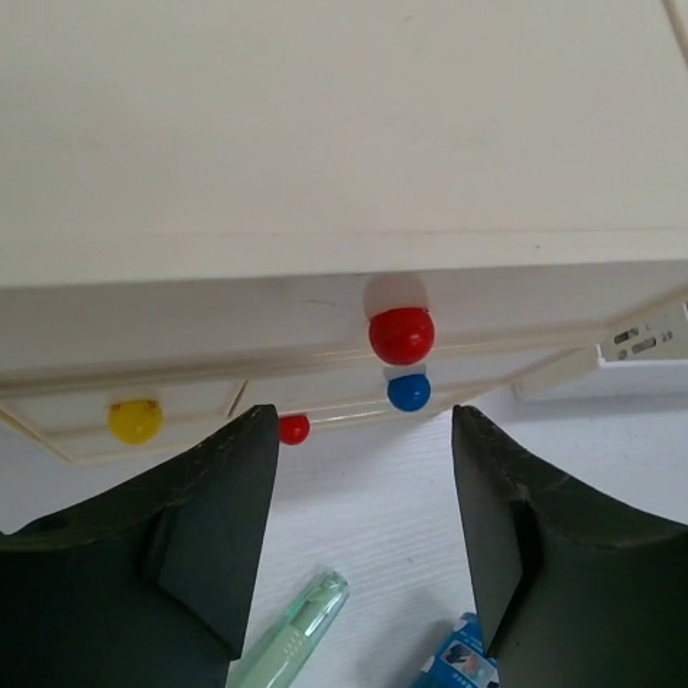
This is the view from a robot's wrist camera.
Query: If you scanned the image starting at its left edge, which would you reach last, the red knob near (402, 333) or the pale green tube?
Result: The red knob
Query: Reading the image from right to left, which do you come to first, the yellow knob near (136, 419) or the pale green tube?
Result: The pale green tube
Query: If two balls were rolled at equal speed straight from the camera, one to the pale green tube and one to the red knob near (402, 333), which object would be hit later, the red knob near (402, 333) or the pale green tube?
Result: The pale green tube
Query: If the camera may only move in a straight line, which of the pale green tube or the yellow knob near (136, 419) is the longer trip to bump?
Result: The pale green tube
